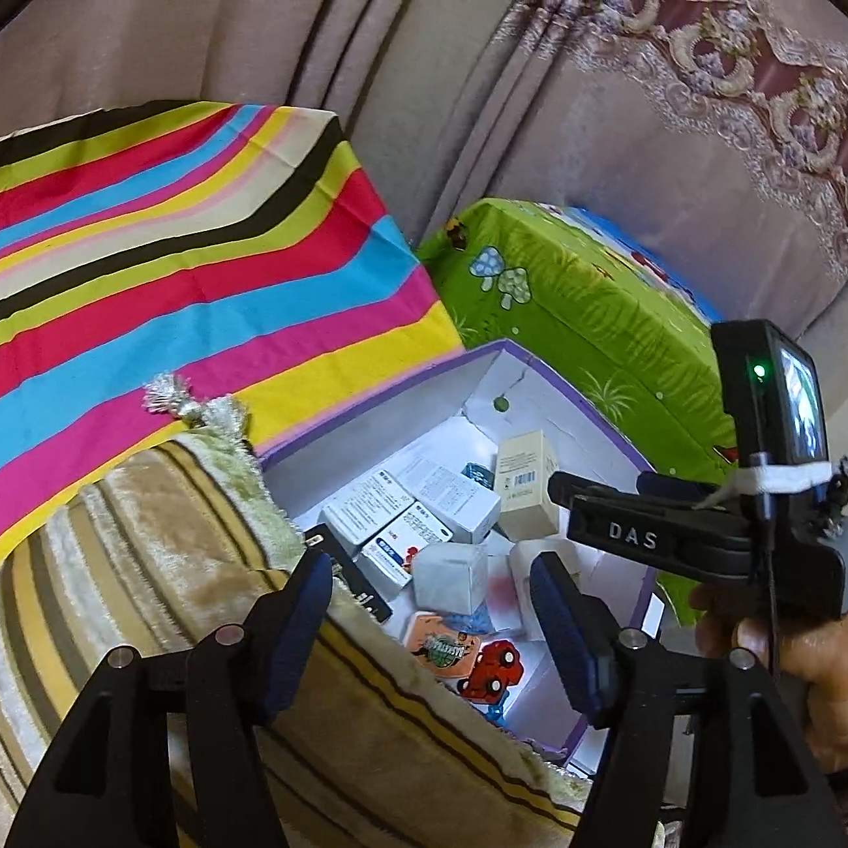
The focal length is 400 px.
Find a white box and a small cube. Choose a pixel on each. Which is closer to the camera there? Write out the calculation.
White box: at (455, 499), depth ≈ 31.6 cm
Small cube: at (448, 572), depth ≈ 27.7 cm
Depths: 27.7 < 31.6
Closer to the camera: small cube
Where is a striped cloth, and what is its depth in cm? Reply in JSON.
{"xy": [227, 245], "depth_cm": 34.5}
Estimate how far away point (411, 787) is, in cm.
8.6
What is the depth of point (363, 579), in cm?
26.1
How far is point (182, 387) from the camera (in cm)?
20.8
